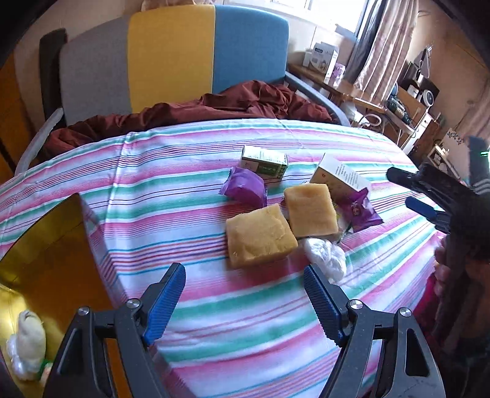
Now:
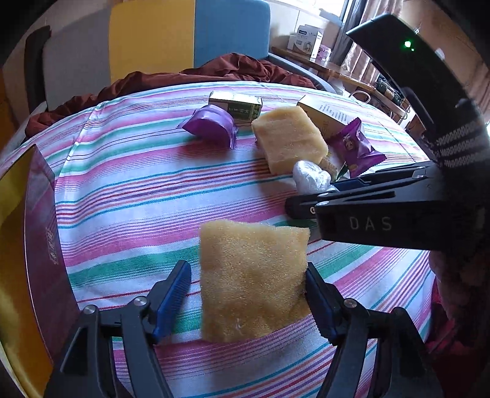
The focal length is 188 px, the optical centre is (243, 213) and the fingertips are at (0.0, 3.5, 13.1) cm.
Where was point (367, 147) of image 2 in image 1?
[369, 211]
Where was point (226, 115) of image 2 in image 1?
[258, 180]
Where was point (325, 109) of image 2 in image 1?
[340, 172]
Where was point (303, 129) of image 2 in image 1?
[324, 209]
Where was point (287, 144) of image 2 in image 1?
[310, 222]
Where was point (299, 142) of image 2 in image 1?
[319, 222]
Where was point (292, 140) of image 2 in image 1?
[314, 218]
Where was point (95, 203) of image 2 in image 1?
[153, 257]
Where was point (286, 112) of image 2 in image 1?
[312, 189]
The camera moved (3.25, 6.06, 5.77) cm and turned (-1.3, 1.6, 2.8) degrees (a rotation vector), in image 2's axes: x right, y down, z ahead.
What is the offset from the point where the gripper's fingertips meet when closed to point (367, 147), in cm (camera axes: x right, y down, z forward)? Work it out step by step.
In image 1: (369, 211)
Lens distortion: too large to triangulate
Depth ≈ 17.2 cm
Right of the camera ≈ 14.2 cm
Down from the camera ≈ -7.7 cm
Offset = (right, down, depth) - fingertips = (14.2, -7.7, 17.2) - (0.0, 3.5, 13.1) = (14.2, -11.2, 4.1) cm
Between the fingers? no
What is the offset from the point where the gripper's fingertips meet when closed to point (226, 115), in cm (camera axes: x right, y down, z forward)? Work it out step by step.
In image 1: (258, 180)
Lens distortion: too large to triangulate
Depth ≈ 18.9 cm
Right of the camera ≈ -1.9 cm
Down from the camera ≈ -10.9 cm
Offset = (right, down, depth) - fingertips = (-1.9, -10.9, 18.9) - (0.0, 3.5, 13.1) = (-1.9, -14.4, 5.8) cm
Between the fingers? no
